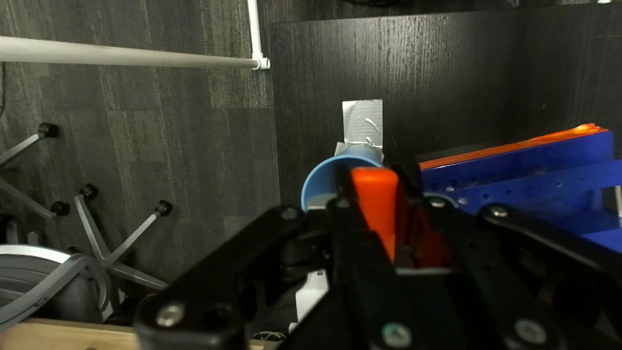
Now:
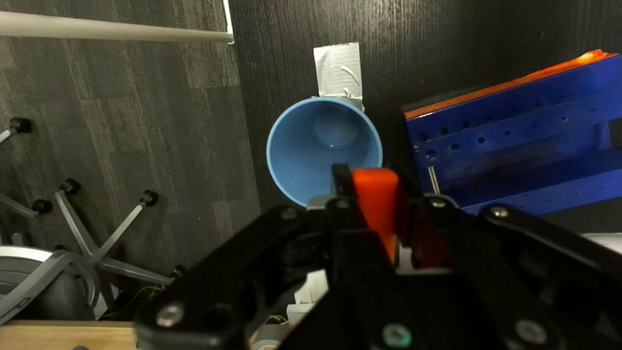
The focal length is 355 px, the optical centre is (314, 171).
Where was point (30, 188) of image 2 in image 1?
[50, 190]
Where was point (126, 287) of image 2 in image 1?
[132, 292]
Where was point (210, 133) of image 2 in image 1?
[227, 151]
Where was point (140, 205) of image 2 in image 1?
[154, 214]
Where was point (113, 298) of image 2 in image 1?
[119, 303]
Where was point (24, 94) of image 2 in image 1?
[55, 101]
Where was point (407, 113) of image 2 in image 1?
[421, 164]
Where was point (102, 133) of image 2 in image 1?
[124, 143]
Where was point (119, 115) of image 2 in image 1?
[143, 127]
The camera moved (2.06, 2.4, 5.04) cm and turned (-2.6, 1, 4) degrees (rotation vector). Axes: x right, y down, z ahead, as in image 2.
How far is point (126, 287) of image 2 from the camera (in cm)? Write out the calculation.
In image 1: (132, 292)
Lens distortion: small
Without the rotation = (132, 292) rotated by (2.6, -1, -4) degrees = (135, 288)
Disparity in x = 135 - 126 = 9 px, too small to triangulate
Depth by eye ≈ 173.7 cm
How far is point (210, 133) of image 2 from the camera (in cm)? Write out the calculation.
In image 1: (227, 151)
Lens distortion: small
Without the rotation = (227, 151) rotated by (2.6, -1, -4) degrees = (218, 141)
Disparity in x = 218 - 210 = 8 px, too small to triangulate
Depth by eye ≈ 142.7 cm
